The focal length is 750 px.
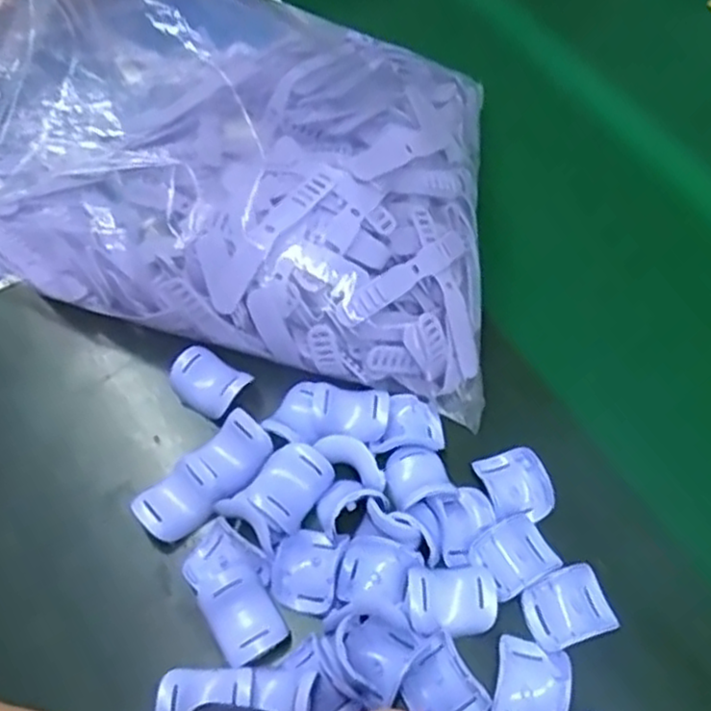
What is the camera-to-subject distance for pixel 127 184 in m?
0.469

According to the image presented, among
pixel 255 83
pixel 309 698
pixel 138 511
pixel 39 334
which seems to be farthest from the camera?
pixel 255 83

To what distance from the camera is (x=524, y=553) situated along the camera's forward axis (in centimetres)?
34.5

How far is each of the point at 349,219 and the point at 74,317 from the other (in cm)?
17.7

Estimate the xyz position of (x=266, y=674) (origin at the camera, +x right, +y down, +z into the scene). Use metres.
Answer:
(-0.038, 0.136, 0.316)

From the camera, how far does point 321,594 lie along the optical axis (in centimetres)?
34.0

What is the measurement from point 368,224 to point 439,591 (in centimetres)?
18.0

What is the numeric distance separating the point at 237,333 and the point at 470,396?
12.6 cm

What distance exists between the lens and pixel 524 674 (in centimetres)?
32.0

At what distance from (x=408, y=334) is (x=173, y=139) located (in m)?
0.229

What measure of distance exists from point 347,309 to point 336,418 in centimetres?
5.5

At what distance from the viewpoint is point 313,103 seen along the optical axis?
1.550ft

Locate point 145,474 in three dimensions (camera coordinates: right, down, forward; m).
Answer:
(-0.106, 0.060, 0.379)

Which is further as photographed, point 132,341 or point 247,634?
point 132,341

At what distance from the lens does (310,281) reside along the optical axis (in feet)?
1.206

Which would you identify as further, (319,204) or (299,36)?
(299,36)

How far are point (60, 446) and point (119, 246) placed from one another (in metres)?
0.108

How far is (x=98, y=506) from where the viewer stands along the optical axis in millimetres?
370

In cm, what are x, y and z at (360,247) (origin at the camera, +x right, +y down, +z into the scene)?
(0.2, -5.4, 37.6)

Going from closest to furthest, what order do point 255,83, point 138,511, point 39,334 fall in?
point 138,511 < point 39,334 < point 255,83

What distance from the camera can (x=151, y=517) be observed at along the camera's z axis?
35.0cm

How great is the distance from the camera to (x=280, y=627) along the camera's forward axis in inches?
12.72
